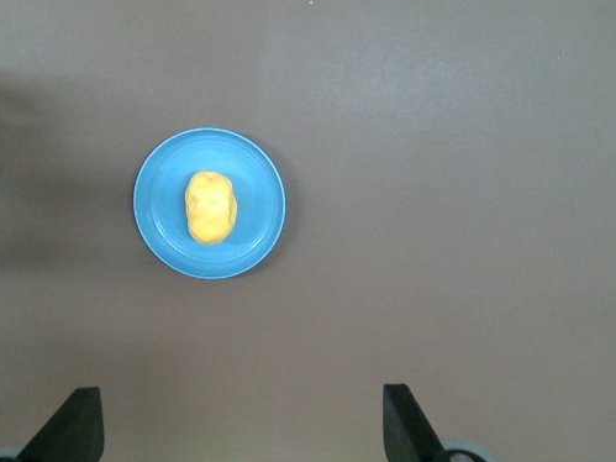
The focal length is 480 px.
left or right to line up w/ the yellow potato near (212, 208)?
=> left
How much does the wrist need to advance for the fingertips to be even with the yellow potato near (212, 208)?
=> ~42.9 cm
